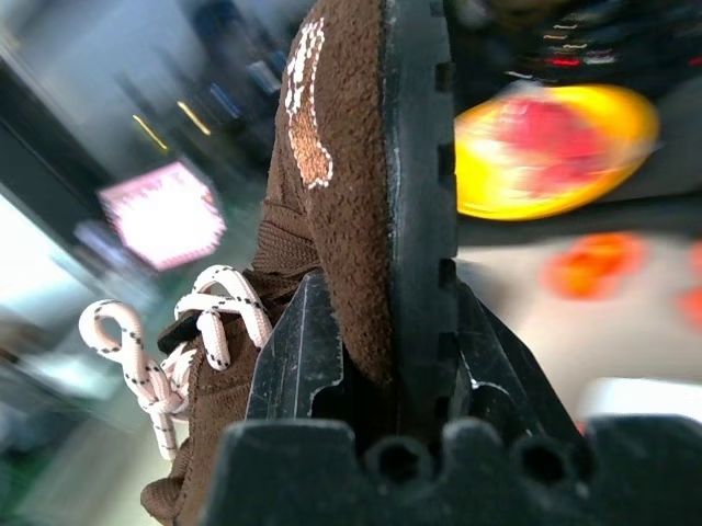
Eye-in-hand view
the spot at column 188, row 484 depth from viewpoint	11.7 cm.
farther from viewpoint the spot at column 202, row 399 vs the spot at column 433, row 256	The spot at column 202, row 399.
front-most of the spot at column 619, row 238, the spot at column 396, row 45	The spot at column 396, row 45.
the spot at column 539, row 274 compared to the spot at column 305, row 316, nearer	The spot at column 305, row 316.
